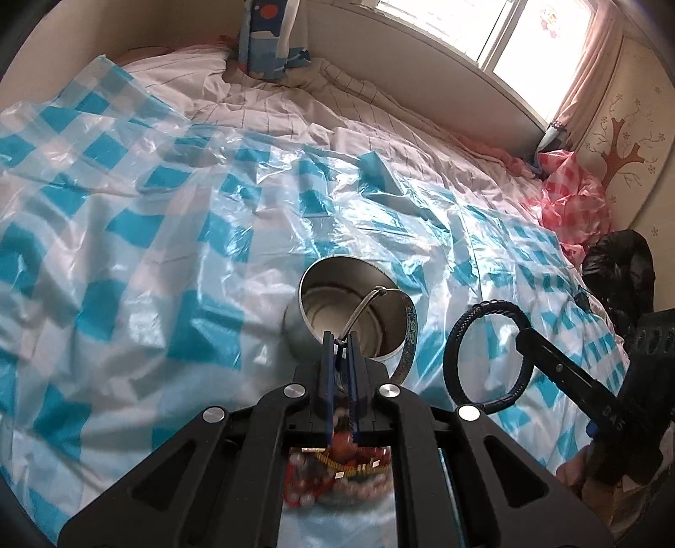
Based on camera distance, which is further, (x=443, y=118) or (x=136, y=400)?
(x=443, y=118)

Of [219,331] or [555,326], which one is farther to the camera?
[555,326]

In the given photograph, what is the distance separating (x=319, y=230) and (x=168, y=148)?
10.89 inches

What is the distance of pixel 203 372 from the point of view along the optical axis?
0.487 feet

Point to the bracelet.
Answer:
(484, 354)

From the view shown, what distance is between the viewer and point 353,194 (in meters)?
0.416

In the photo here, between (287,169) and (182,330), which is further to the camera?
(287,169)

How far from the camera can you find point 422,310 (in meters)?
0.289

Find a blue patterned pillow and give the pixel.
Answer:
[270,38]

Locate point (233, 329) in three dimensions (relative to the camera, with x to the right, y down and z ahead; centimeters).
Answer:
(-7.6, 4.1, 18.1)

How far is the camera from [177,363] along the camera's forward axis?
144 millimetres

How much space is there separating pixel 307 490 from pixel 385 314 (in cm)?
16.4

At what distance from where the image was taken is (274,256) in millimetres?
256

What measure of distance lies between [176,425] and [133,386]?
0.130 feet

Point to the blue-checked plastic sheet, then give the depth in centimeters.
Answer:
[168, 252], 20.5 centimeters

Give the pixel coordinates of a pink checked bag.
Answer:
[573,197]

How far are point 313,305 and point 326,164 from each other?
318mm

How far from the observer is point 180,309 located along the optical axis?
0.165m

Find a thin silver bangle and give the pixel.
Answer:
[363, 304]

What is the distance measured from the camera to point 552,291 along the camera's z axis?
1.475ft

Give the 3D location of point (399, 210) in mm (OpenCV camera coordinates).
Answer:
(113, -114, 442)

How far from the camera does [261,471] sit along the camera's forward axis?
45 millimetres
